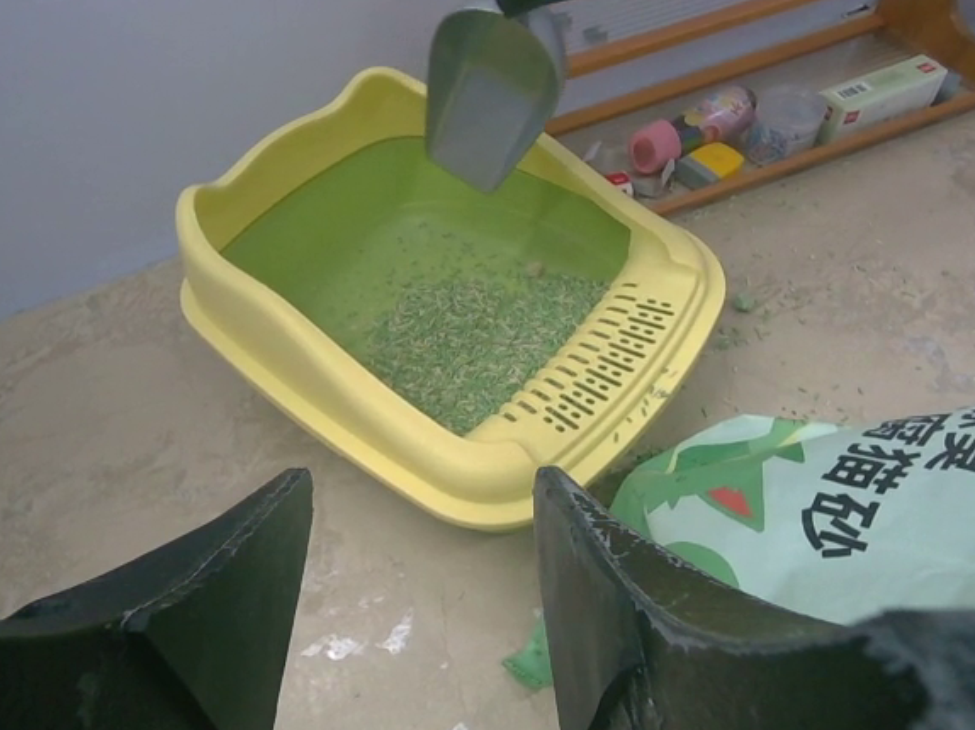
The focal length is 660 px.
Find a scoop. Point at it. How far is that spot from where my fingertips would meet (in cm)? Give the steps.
Where the fingertips would meet: at (422, 481), depth ≈ 14.8 cm
Scoop: at (496, 68), depth ≈ 36.9 cm
Forward = object depth − fingertip depth = 36.9 − 14.8 = 22.1 cm
Right of the fingertips ≈ 3.0 cm
Down from the fingertips ≈ -19.4 cm
Total distance = √(forward² + right² + down²) = √(22.1² + 3.0² + (-19.4)²) = 29.6 cm
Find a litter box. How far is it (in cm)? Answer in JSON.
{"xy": [308, 245], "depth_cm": 59.5}
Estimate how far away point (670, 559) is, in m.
0.092
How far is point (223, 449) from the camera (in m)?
0.517
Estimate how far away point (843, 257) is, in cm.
55.4
